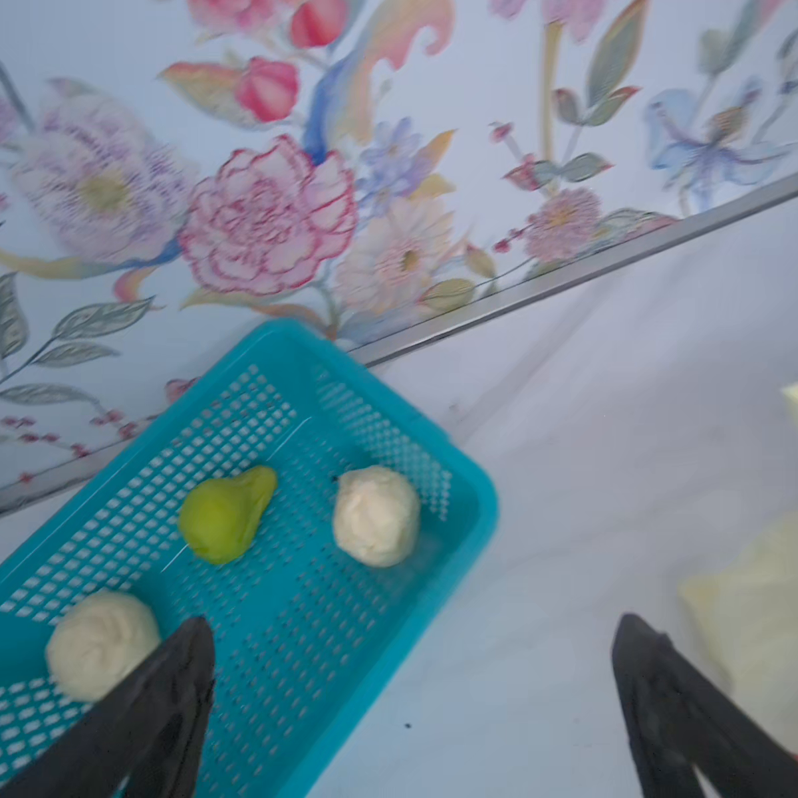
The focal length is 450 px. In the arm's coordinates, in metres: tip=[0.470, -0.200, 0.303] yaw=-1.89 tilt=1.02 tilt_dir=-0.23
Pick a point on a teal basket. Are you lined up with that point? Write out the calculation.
Teal basket: pixel (392, 421)
Where the gripper would land if lowered straight down: (473, 668)
Error right in the picture ≈ -0.046 m
Error up in the picture ≈ 0.150 m
Picture right, in the arm's axes = (cos(yaw), sin(yaw)) = (cos(-1.89), sin(-1.89)) = (-0.314, -0.949)
Picture up, in the arm's axes = (-sin(yaw), cos(yaw)) = (0.949, -0.314)
Move = error right × picture right + error up × picture up = -0.046 × (-0.314, -0.949) + 0.150 × (0.949, -0.314) = (0.157, -0.003) m
New position = tip + move = (0.470, -0.200) + (0.157, -0.003) = (0.627, -0.203) m
Length of the move = √(0.157² + (-0.003)²) = 0.157 m
Lined up (within 0.02 m)? 0.157 ≥ 0.02, so no
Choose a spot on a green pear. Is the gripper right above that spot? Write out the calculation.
Green pear: pixel (227, 515)
Where the gripper would land if lowered straight down: (473, 668)
Error right in the picture ≈ -0.192 m
Error up in the picture ≈ 0.102 m
Picture right, in the arm's axes = (cos(yaw), sin(yaw)) = (cos(-1.89), sin(-1.89)) = (-0.314, -0.949)
Picture up, in the arm's axes = (-sin(yaw), cos(yaw)) = (0.949, -0.314)
Move = error right × picture right + error up × picture up = -0.192 × (-0.314, -0.949) + 0.102 × (0.949, -0.314) = (0.157, 0.150) m
New position = tip + move = (0.470, -0.200) + (0.157, 0.150) = (0.627, -0.050) m
Length of the move = √(0.157² + 0.150²) = 0.217 m
Lined up (within 0.02 m)? 0.217 ≥ 0.02, so no
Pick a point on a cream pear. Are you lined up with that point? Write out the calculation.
Cream pear: pixel (376, 515)
Where the gripper would land if lowered straight down: (473, 668)
Error right in the picture ≈ -0.063 m
Error up in the picture ≈ 0.091 m
Picture right, in the arm's axes = (cos(yaw), sin(yaw)) = (cos(-1.89), sin(-1.89)) = (-0.314, -0.949)
Picture up, in the arm's axes = (-sin(yaw), cos(yaw)) = (0.949, -0.314)
Move = error right × picture right + error up × picture up = -0.063 × (-0.314, -0.949) + 0.091 × (0.949, -0.314) = (0.106, 0.031) m
New position = tip + move = (0.470, -0.200) + (0.106, 0.031) = (0.576, -0.169) m
Length of the move = √(0.106² + 0.031²) = 0.110 m
Lined up (within 0.02 m)? 0.110 ≥ 0.02, so no
